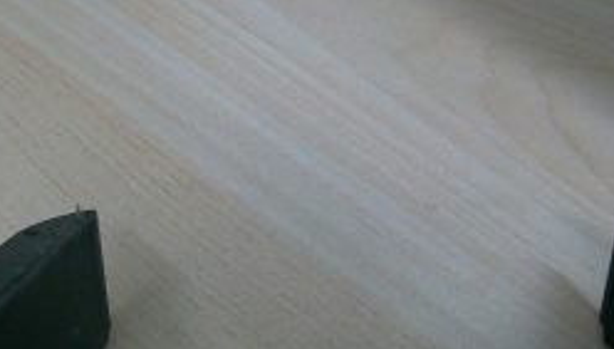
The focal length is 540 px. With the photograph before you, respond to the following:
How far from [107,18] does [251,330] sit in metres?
0.086

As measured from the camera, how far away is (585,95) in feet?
0.401

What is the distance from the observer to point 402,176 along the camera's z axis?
0.366ft

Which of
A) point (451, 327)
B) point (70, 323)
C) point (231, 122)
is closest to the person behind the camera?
point (70, 323)

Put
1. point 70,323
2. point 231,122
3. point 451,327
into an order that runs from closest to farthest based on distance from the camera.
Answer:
point 70,323 → point 451,327 → point 231,122

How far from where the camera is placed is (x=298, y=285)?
100 mm

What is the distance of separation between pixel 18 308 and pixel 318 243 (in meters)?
0.056

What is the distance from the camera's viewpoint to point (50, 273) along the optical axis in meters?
0.067

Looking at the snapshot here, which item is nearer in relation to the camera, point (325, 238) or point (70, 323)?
point (70, 323)

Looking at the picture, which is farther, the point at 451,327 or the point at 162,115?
the point at 162,115

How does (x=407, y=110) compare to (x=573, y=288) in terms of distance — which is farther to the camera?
(x=407, y=110)

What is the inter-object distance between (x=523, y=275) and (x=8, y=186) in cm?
10.4

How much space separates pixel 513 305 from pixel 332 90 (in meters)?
0.059

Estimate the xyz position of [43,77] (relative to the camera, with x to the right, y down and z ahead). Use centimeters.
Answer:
(-6.1, -2.2, 12.5)

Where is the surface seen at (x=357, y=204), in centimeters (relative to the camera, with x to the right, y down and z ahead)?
(1.0, 0.6, 10.9)

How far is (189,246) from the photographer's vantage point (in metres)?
0.104

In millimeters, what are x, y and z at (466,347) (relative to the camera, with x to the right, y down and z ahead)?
(28, 31, 95)

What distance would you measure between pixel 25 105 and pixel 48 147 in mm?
13

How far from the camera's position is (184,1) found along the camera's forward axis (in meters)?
0.137

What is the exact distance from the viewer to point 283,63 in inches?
4.99

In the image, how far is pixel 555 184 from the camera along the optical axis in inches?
4.36

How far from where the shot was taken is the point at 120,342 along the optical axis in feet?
0.311

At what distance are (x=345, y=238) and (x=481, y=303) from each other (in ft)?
0.092
